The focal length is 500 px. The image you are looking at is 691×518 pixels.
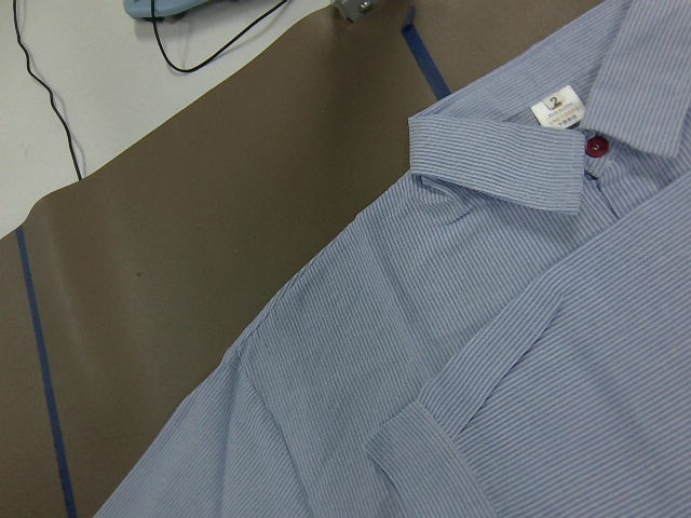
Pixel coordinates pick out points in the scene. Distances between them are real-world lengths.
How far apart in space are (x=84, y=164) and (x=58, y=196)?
172 millimetres

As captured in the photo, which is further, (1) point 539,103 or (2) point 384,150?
(2) point 384,150

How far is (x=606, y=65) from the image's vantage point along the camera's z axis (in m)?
0.292

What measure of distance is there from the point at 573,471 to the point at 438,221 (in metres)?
0.161

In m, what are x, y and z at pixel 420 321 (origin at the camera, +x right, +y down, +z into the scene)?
(0.047, 0.040, 0.314)

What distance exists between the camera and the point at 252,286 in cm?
37.0

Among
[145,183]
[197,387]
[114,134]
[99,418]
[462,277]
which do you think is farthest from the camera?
[114,134]

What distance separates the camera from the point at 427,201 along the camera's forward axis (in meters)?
0.323

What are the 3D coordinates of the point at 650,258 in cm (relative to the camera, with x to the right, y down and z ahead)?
(16.5, 0.0, 27.1)

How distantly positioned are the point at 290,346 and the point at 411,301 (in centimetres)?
9.2

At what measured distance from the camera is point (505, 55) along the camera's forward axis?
33.0 cm

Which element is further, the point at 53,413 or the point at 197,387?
the point at 53,413

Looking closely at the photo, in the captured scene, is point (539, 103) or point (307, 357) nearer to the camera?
point (539, 103)

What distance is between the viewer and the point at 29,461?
41.9 centimetres

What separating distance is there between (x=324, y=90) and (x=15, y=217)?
1.648ft

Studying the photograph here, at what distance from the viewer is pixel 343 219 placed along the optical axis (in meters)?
0.353

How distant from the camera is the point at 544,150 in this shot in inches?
11.76

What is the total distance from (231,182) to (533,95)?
0.229m

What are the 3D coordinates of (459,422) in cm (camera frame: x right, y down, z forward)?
(6.6, 9.6, 29.1)

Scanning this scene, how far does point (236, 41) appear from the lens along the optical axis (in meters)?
0.563

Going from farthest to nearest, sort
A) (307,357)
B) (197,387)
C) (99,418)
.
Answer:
1. (99,418)
2. (197,387)
3. (307,357)

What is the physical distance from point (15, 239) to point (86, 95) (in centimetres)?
25.2

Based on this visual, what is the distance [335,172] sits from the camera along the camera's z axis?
1.190ft
